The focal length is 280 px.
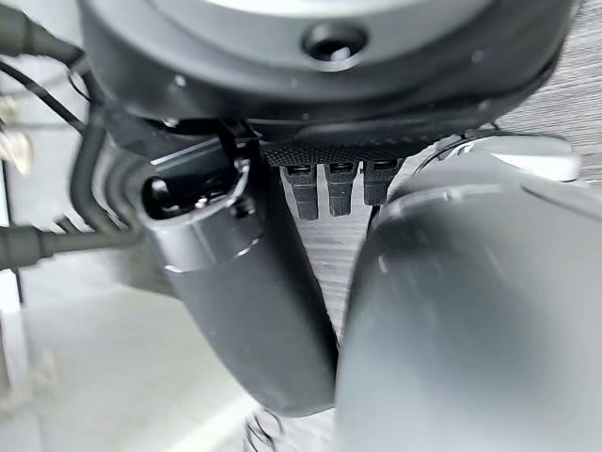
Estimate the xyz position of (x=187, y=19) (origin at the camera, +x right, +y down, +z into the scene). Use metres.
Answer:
(-0.016, -0.032, 0.041)

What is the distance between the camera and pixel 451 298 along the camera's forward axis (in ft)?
0.308

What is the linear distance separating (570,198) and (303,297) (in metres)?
0.125

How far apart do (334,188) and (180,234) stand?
0.090m

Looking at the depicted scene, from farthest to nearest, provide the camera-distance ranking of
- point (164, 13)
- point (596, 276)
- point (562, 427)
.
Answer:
point (596, 276) → point (562, 427) → point (164, 13)

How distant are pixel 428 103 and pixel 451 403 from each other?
7.3 cm

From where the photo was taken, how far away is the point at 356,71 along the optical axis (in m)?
0.046

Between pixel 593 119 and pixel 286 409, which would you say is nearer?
pixel 286 409

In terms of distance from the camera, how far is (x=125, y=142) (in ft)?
0.210

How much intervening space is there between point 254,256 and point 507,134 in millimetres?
652

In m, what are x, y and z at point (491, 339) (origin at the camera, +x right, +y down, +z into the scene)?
(0.055, 0.030, 0.082)

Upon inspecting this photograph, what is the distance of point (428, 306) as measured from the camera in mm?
94

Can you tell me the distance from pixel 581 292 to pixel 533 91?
65mm

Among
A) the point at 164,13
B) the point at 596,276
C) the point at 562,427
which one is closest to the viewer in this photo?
the point at 164,13

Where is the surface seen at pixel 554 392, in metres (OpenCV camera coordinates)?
(0.063, 0.039, 0.070)

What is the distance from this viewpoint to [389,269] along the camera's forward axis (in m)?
0.085

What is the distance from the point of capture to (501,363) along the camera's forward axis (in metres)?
0.077

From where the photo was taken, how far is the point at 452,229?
0.116m

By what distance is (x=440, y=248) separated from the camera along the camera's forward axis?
11.0 centimetres

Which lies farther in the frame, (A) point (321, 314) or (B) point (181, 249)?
(A) point (321, 314)

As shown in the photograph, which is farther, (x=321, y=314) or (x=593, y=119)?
(x=593, y=119)

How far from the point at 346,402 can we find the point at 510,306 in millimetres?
60

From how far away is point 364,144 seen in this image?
0.241ft
